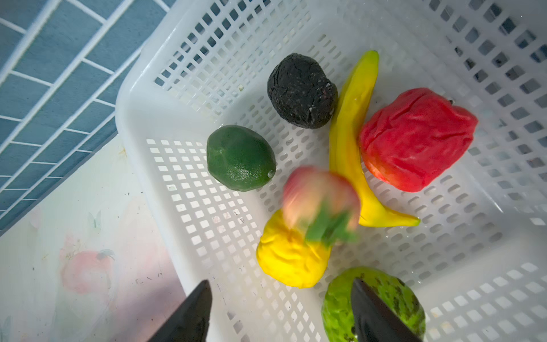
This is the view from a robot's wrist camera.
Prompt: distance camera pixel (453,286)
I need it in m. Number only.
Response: 0.170

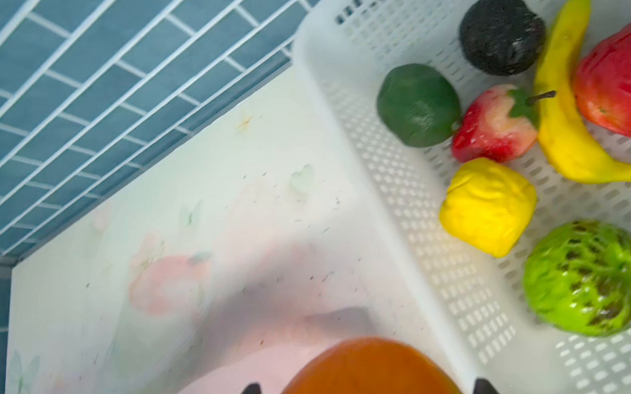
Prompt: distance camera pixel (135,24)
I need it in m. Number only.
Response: 0.403

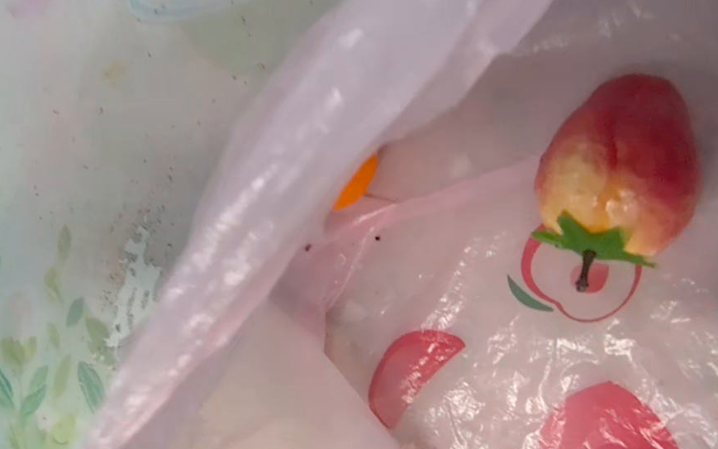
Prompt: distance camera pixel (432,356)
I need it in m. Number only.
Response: 0.289

